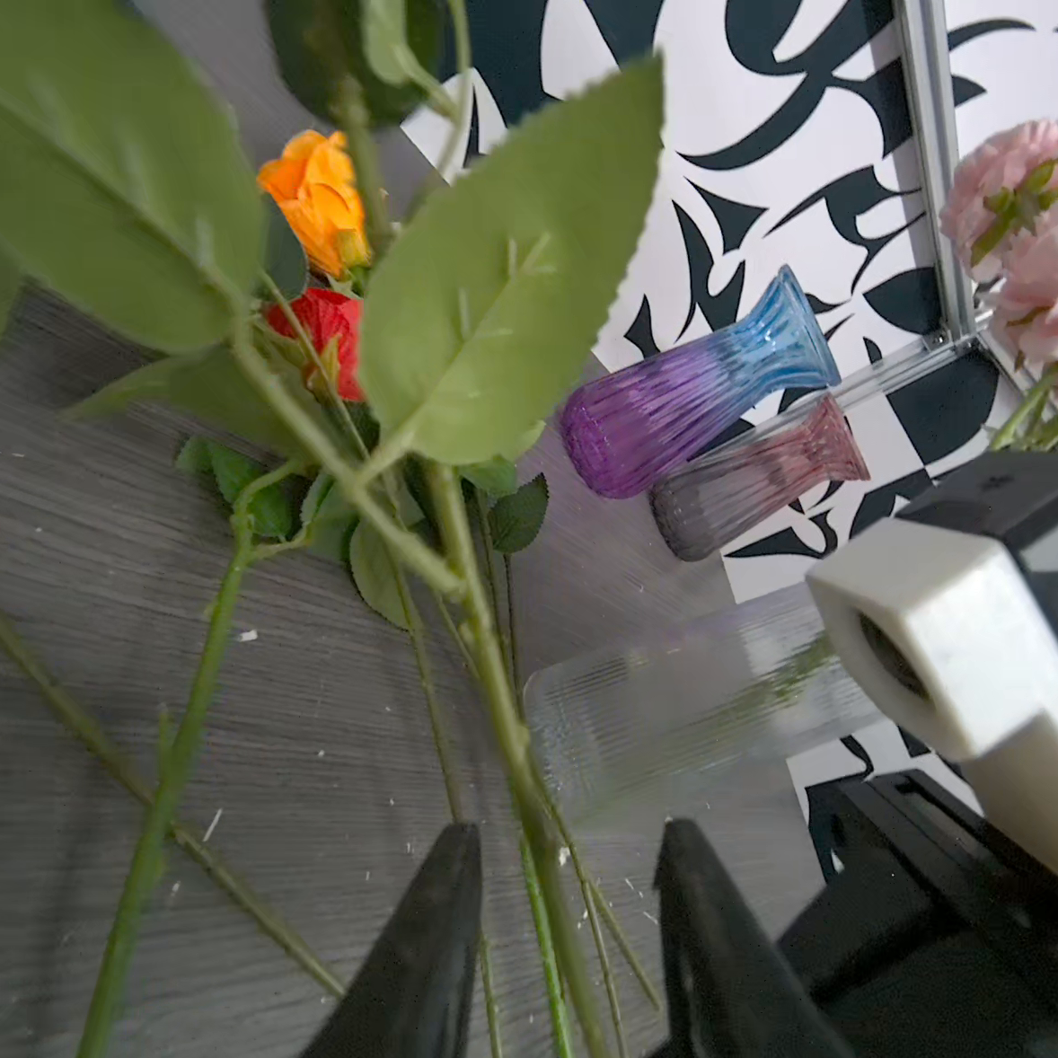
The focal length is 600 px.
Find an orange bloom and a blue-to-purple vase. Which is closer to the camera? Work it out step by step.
Orange bloom: pixel (312, 185), depth ≈ 28.6 cm
Blue-to-purple vase: pixel (642, 417), depth ≈ 51.3 cm
Depths: 28.6 < 51.3
Closer: orange bloom
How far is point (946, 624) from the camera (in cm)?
9.1
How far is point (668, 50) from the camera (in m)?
0.539
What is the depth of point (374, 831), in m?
0.225
